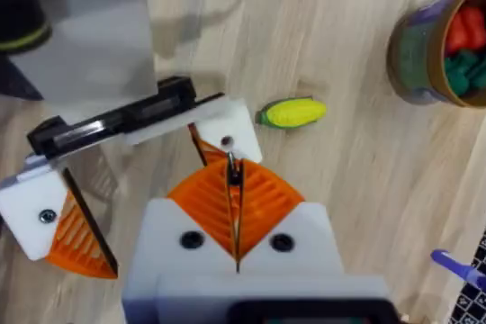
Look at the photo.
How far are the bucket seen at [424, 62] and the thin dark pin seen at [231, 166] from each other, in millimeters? Best guess: 332 mm.
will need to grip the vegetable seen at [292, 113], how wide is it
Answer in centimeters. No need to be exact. Looks like 4 cm.
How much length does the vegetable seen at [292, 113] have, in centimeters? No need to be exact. Around 9 cm, longest side.
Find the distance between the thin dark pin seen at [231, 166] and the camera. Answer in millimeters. Its depth is about 191 mm.
